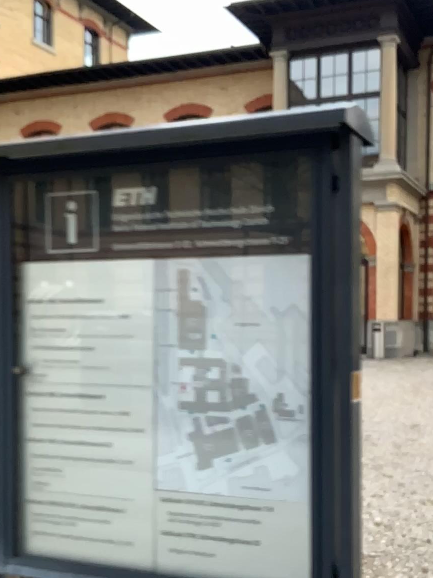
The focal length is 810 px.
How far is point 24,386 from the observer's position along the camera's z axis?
2.22 m

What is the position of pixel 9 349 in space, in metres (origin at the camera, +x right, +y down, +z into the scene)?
(-0.57, 0.17, 2.24)

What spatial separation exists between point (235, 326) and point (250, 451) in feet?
0.98

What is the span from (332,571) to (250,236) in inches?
32.1

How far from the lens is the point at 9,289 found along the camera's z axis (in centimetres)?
225

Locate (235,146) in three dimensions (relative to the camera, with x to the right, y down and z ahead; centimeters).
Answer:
(4, -33, 191)

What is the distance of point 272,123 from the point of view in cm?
182

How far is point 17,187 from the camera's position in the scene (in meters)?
2.24

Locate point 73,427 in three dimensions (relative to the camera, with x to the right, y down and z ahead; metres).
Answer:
(-0.38, 0.37, 2.15)

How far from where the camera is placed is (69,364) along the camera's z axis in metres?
2.16

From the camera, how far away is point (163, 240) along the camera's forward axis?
81.1 inches

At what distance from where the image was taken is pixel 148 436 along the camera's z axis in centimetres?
205

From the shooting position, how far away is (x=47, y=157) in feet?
7.07

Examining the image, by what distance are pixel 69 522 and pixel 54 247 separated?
28.9 inches

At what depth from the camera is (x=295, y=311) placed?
74.3 inches

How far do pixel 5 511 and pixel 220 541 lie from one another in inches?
25.6
